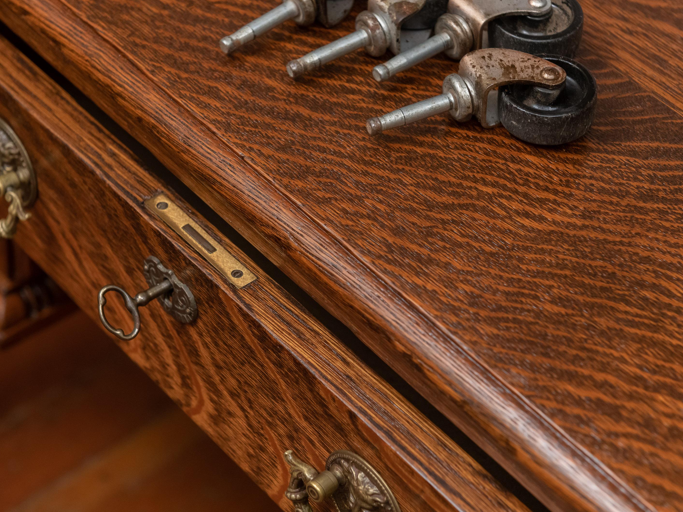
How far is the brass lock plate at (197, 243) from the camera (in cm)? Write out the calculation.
Opposite edges: (151, 197), (248, 283)
Real span: about 5.7 cm
Span in pixels = sqrt((248 - 151)^2 + (283 - 197)^2) = 130 px
Focal length: about 2130 px
Distance = focal length * real span / span in pixels = 2130 * 5.7 / 130 = 93.4 cm
